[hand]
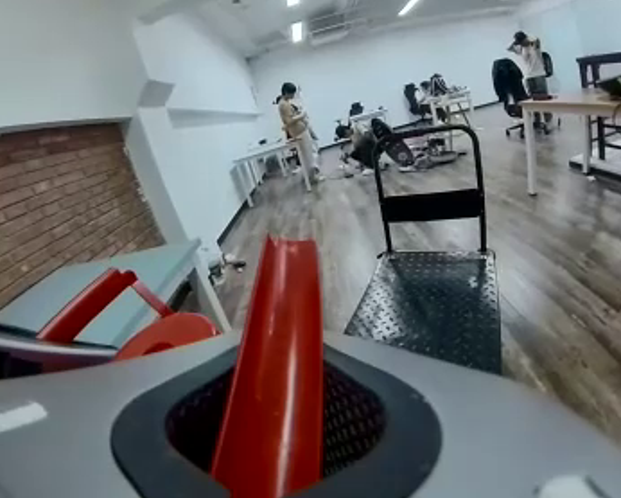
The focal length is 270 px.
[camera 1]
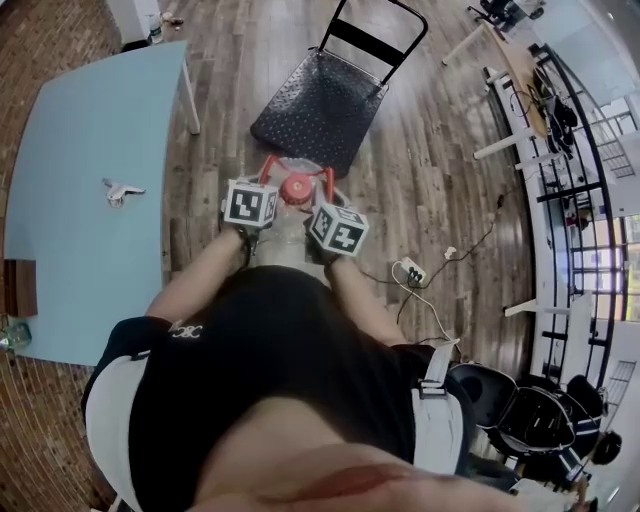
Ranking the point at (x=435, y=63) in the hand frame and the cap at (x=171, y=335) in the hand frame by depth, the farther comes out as the point at (x=435, y=63) in the hand frame.
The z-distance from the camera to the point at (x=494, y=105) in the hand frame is 5.58 metres.
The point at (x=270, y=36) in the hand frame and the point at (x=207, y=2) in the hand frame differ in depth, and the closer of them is the point at (x=207, y=2) in the hand frame.
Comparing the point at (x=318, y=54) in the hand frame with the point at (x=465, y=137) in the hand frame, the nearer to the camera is the point at (x=465, y=137) in the hand frame.
